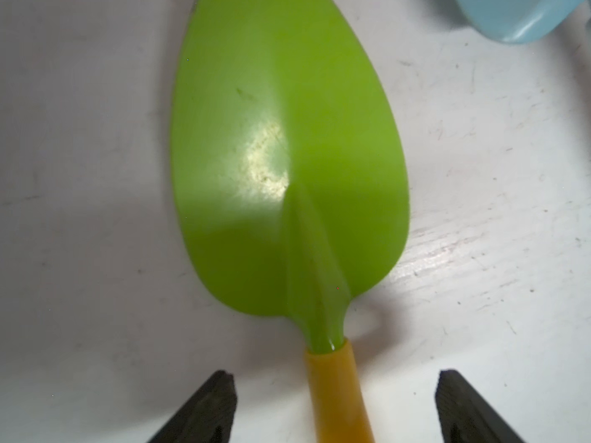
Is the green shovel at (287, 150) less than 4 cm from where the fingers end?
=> no
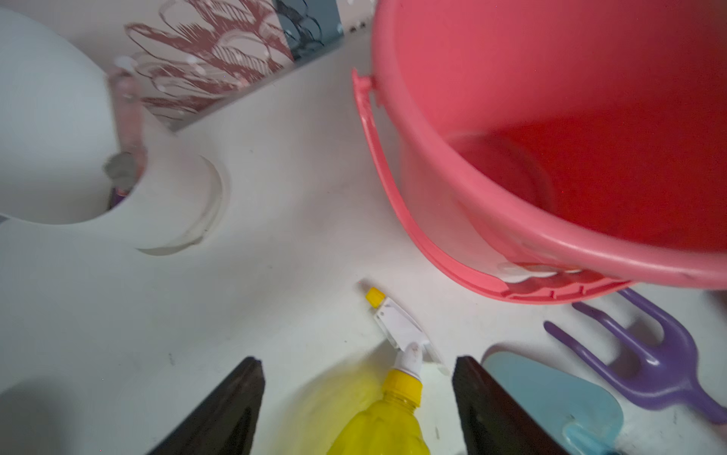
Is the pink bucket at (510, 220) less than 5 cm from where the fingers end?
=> no
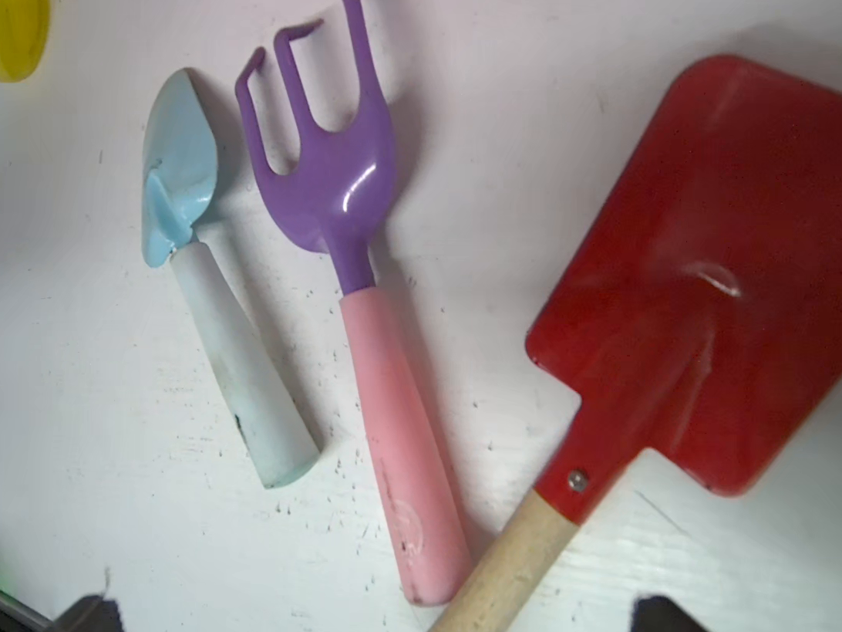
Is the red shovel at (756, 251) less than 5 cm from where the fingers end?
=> no
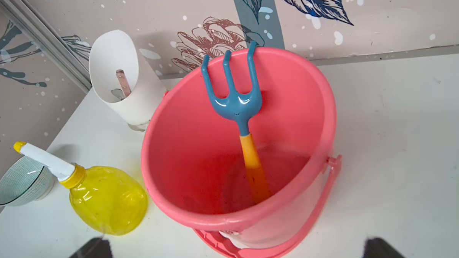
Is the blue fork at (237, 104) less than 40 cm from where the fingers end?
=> yes
